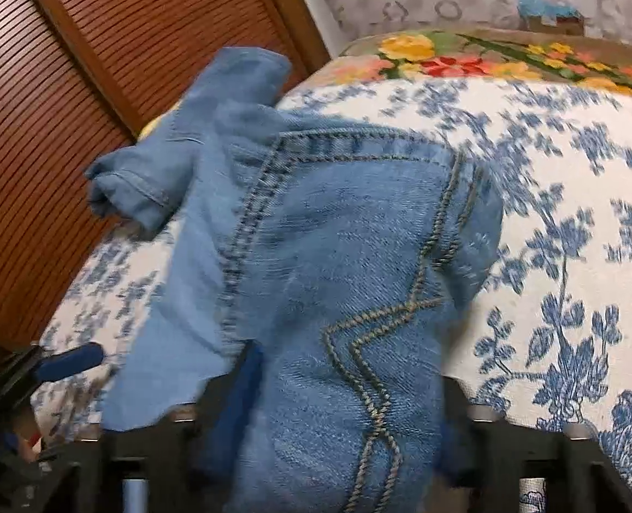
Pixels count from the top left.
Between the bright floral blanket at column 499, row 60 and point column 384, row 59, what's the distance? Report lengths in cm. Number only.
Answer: 41
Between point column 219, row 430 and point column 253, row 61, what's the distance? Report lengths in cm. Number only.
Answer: 39
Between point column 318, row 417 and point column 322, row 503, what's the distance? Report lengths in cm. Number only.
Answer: 2
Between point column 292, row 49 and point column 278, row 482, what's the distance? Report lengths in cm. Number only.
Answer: 138
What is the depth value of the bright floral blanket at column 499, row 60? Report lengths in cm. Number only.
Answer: 83
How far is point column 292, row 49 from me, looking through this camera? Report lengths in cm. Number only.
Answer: 115
